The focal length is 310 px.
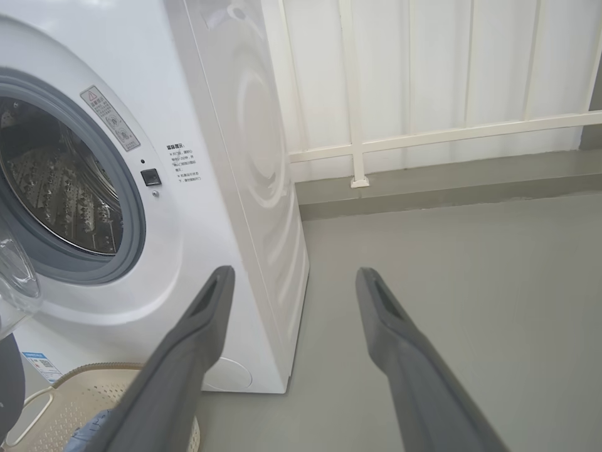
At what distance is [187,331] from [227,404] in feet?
2.04

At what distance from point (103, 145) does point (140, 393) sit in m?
0.42

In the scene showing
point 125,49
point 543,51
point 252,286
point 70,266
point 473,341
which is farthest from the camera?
point 543,51

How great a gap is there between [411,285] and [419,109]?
0.72 meters

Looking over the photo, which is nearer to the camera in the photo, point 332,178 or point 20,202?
point 20,202

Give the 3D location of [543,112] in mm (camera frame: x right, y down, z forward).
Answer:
(876, -408, 1165)

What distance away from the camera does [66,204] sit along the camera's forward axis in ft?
2.11

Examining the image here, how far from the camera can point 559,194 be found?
1098 mm

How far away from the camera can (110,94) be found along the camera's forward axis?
1.180 feet

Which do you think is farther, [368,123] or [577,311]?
[368,123]

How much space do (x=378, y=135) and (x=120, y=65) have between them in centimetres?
108.5

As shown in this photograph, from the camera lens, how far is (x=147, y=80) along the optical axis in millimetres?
330

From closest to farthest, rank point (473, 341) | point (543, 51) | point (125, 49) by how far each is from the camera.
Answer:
point (125, 49) < point (473, 341) < point (543, 51)

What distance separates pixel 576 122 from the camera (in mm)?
1122

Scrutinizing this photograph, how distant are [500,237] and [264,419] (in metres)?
0.84

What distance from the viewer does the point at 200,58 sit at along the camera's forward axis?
357mm

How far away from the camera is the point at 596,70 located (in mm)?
1078

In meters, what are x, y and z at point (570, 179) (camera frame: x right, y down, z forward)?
(0.909, -0.157, 1.076)

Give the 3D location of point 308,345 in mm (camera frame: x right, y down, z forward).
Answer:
(17, 276, 696)

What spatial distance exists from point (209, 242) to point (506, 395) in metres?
0.57

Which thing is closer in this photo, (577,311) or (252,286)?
(252,286)

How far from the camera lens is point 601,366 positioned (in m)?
0.54

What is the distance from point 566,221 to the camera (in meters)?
0.96
